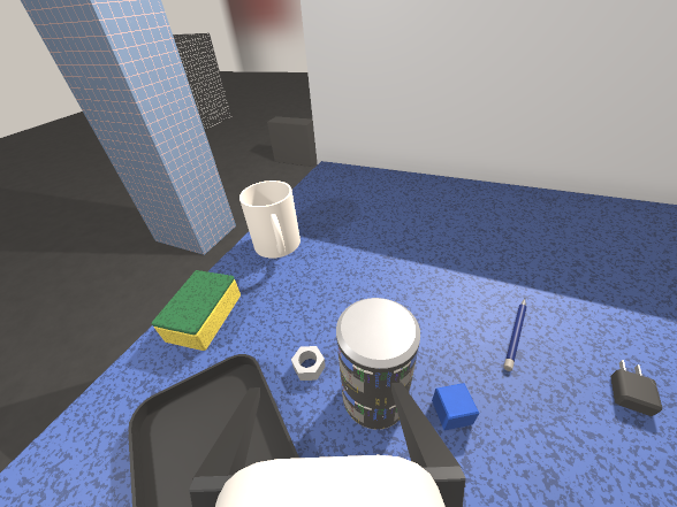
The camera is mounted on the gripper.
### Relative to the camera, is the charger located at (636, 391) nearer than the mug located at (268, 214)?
Yes

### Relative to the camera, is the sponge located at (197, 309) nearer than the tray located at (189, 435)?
No

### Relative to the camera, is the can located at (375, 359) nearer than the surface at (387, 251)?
Yes

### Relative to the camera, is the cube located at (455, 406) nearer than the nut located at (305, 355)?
Yes

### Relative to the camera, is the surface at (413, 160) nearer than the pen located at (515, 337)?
No

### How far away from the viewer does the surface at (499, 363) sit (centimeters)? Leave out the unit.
34.5

